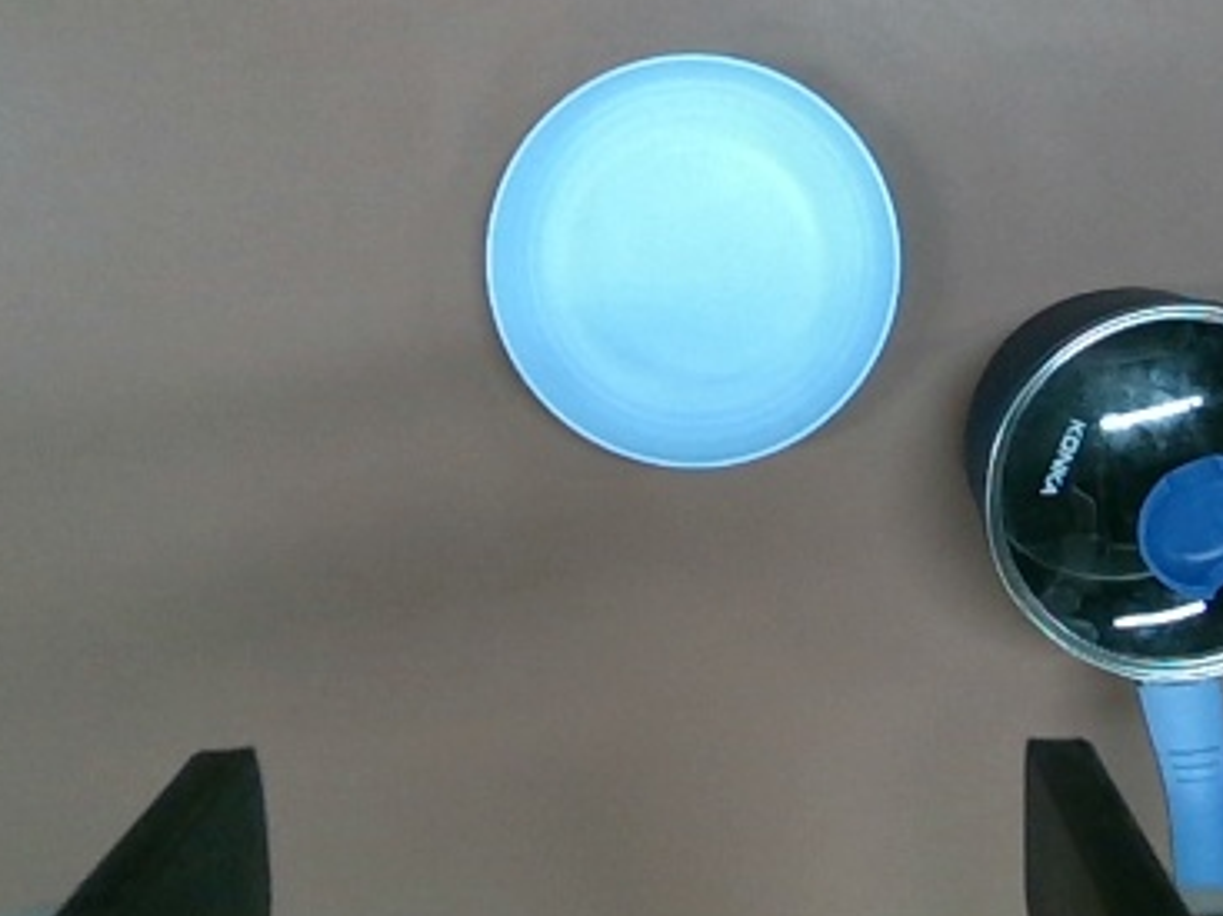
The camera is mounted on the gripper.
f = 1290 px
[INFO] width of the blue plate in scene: 20 cm.
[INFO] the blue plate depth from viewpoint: 64 cm.
